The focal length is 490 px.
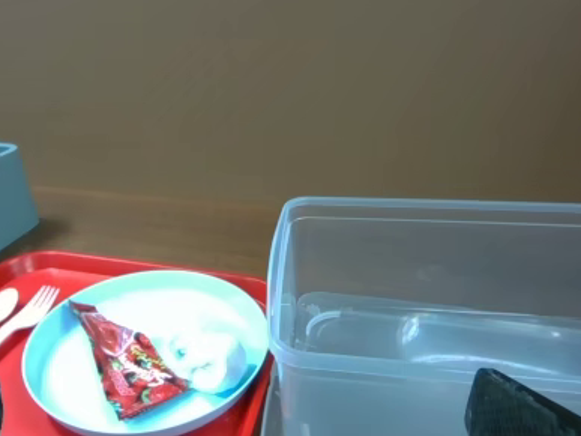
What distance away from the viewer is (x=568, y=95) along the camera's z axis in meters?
0.53

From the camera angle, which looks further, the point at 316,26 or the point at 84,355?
the point at 316,26

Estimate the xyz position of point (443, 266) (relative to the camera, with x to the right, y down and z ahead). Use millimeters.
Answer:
(120, 39, 403)

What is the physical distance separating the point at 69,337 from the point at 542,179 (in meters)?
0.51

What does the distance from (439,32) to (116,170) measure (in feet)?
1.45

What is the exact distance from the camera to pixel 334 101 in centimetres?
57.2

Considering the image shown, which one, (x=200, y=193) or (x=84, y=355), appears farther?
(x=200, y=193)

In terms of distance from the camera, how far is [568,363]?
0.38 m

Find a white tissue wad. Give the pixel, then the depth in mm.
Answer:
[210, 357], 356 mm

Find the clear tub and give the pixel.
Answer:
[494,304]

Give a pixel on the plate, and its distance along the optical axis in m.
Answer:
(81, 370), 0.345 m

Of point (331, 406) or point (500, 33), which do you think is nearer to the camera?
point (331, 406)

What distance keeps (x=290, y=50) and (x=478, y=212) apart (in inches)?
11.44

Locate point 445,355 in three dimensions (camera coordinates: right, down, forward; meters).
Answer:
(0.113, 0.101, 0.376)

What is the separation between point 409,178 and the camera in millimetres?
596

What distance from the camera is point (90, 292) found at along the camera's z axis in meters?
0.41

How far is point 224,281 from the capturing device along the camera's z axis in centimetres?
41.7

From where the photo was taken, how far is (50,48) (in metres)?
0.60

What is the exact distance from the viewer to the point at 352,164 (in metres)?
0.60

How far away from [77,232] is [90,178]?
0.461ft
